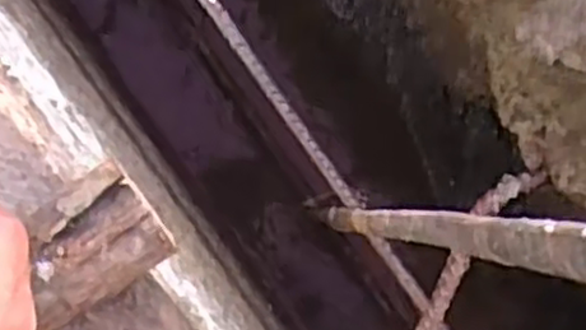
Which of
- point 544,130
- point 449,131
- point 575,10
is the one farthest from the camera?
point 449,131

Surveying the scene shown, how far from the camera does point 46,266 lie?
13.31 inches

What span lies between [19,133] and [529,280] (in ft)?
1.821

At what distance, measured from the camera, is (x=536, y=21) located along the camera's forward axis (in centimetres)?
40.4

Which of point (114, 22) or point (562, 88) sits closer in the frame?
point (562, 88)

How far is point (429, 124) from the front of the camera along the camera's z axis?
78.5 centimetres

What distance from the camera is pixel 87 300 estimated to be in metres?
0.341

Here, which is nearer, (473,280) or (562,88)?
(562,88)

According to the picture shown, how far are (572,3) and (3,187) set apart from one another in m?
0.252

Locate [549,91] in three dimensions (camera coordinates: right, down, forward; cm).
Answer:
(12.5, -3.6, 43.7)

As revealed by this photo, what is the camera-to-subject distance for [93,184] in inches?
13.04

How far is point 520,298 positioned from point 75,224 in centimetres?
56.3

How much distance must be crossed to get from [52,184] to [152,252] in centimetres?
6.0

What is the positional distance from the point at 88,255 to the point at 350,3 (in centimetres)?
50.8

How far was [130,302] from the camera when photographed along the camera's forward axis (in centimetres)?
37.4

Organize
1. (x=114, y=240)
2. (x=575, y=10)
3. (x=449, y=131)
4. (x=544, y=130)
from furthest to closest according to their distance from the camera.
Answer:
1. (x=449, y=131)
2. (x=544, y=130)
3. (x=575, y=10)
4. (x=114, y=240)

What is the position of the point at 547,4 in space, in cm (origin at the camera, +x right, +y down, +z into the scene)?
(11.2, -7.1, 39.8)

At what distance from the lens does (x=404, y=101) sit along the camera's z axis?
31.14 inches

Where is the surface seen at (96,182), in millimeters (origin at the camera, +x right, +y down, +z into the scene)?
(-72, 7, 332)

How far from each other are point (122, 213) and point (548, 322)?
557 millimetres

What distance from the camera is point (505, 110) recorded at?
0.471m

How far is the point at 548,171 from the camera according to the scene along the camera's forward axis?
1.508 feet

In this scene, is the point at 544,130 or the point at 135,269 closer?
the point at 135,269
